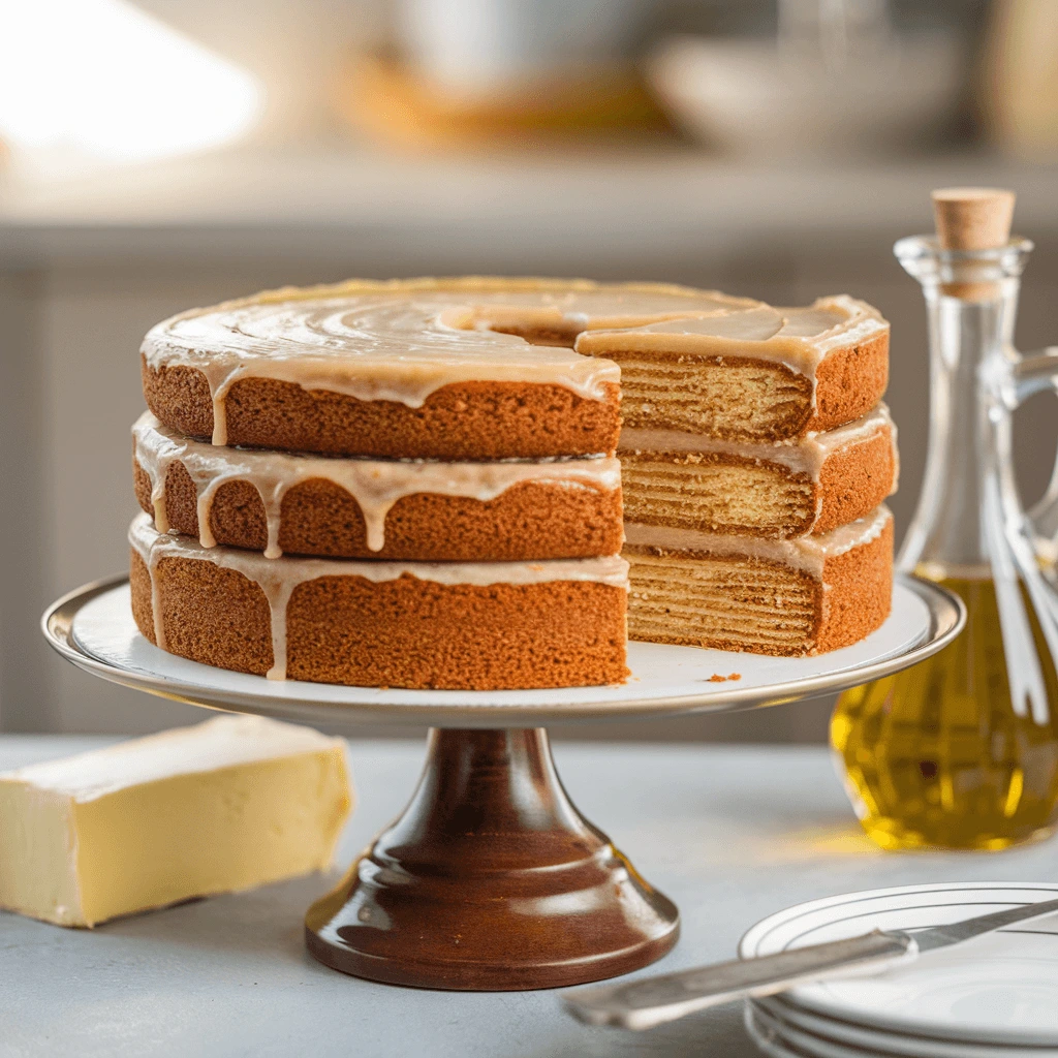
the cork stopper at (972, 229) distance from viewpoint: 0.883m
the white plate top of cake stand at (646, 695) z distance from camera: 0.763m
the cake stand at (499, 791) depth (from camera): 0.830m
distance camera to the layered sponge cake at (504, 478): 0.779m
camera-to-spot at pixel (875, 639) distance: 0.846m
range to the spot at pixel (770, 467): 0.838m
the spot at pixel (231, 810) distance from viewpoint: 0.868m
